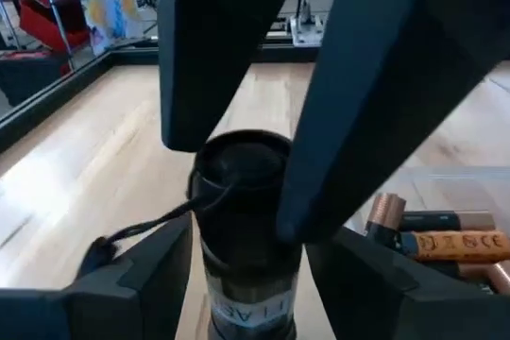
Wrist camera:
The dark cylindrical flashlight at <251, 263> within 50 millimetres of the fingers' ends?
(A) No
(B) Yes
(B) Yes
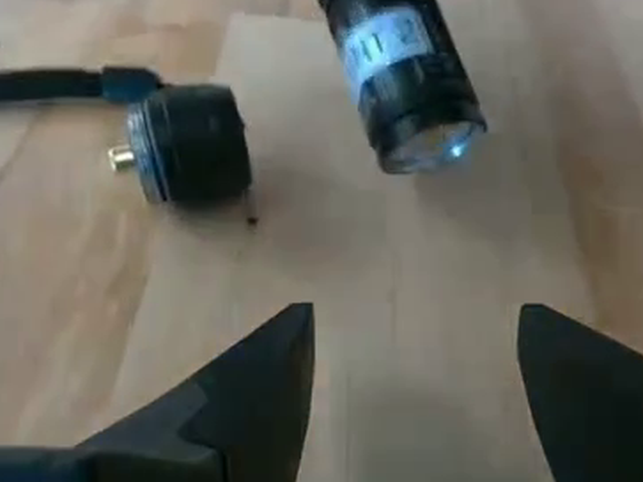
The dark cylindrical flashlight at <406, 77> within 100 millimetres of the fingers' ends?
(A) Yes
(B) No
(A) Yes
